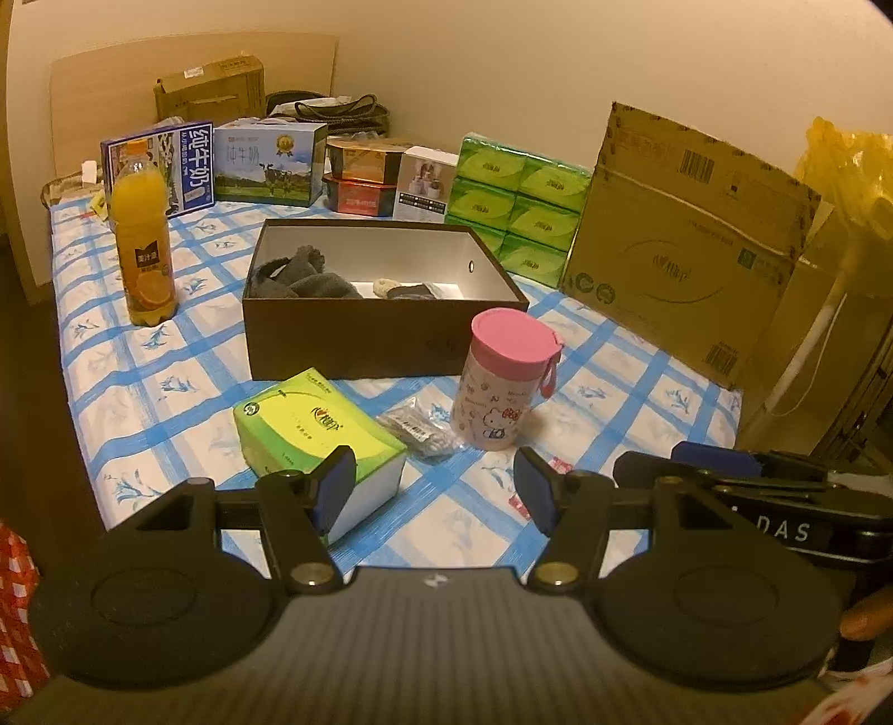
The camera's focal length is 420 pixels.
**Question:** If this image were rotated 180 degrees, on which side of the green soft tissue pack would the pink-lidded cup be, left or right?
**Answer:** Left

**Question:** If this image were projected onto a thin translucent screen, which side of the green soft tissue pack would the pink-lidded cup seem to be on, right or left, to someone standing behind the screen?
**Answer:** Left

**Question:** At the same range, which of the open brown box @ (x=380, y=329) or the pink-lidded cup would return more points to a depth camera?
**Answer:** The open brown box

